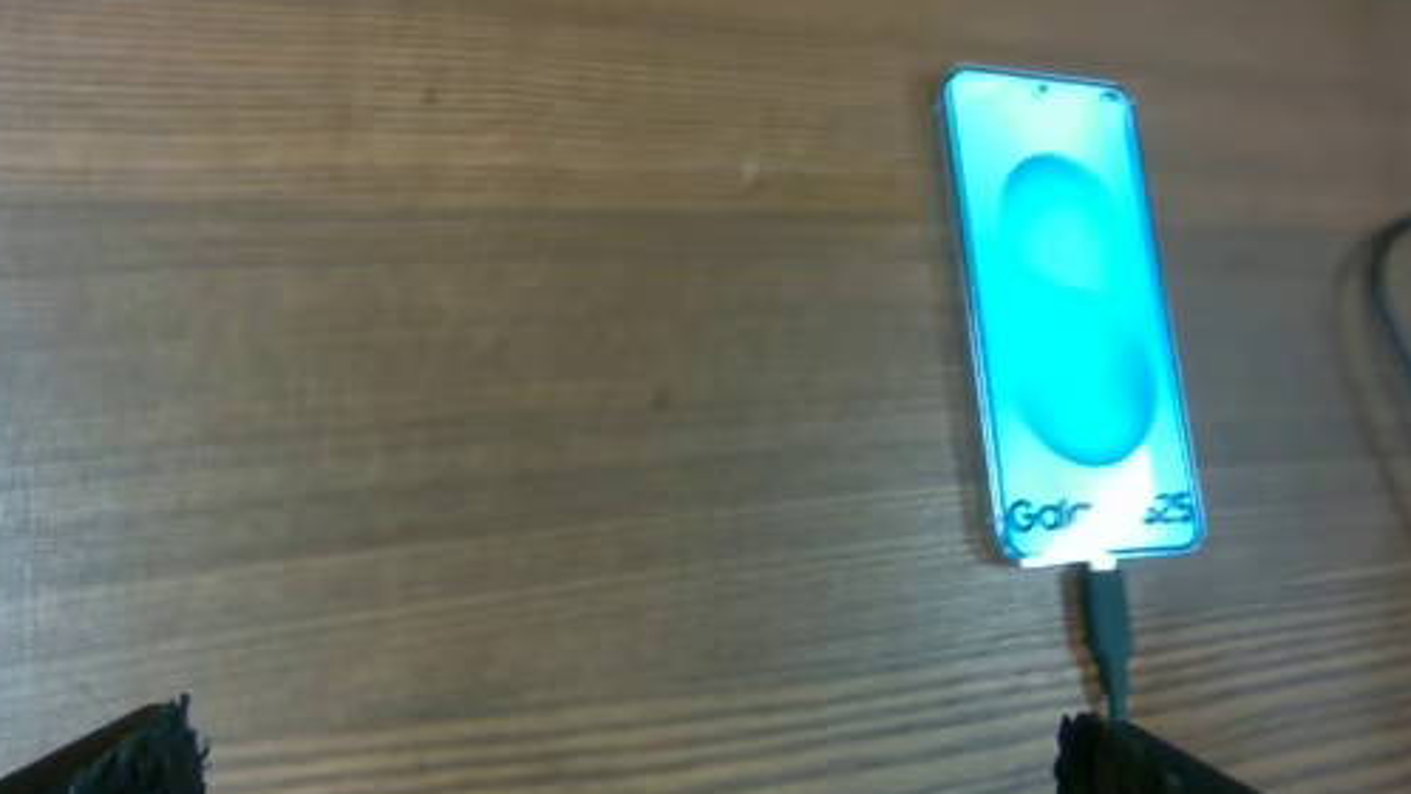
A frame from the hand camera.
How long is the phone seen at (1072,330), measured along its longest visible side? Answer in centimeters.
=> 14.6 centimeters
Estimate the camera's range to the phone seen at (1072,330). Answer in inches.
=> 10.5 inches
